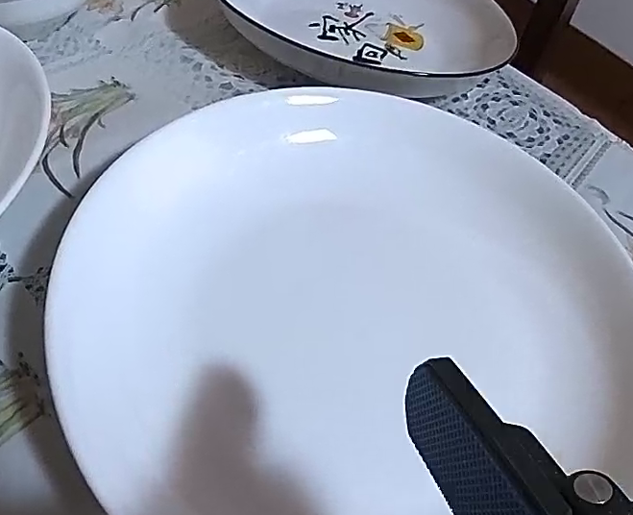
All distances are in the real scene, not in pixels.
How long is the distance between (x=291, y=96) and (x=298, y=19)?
11.7 centimetres

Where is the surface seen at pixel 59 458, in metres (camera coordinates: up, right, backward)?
(-0.058, -0.068, -0.147)

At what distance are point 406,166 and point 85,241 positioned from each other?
0.130 metres

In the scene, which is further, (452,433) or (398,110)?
(398,110)

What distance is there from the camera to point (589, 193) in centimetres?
27.8

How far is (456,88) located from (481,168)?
0.194ft

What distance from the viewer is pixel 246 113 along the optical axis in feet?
0.706

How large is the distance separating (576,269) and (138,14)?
0.259 m

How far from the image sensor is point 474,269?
0.718 feet

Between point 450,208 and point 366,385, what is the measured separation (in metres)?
0.086

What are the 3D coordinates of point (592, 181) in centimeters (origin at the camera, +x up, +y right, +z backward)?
(3.5, 14.7, -28.6)

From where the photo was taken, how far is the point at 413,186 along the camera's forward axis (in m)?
0.233

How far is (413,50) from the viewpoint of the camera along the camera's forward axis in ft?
1.046

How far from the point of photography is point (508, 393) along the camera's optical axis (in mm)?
189

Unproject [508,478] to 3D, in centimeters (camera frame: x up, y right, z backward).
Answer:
(-3.2, 3.0, -8.1)

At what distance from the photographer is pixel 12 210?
7.77 inches

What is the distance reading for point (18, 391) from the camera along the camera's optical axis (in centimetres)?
15.7

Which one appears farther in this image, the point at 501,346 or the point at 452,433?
the point at 501,346

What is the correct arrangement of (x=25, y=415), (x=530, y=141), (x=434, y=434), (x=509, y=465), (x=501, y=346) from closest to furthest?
1. (x=509, y=465)
2. (x=434, y=434)
3. (x=25, y=415)
4. (x=501, y=346)
5. (x=530, y=141)

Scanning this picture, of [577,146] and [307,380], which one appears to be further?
[577,146]

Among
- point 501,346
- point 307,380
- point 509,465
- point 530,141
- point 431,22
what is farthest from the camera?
point 431,22

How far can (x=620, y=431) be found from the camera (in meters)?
0.171

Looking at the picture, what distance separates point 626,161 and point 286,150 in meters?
0.211
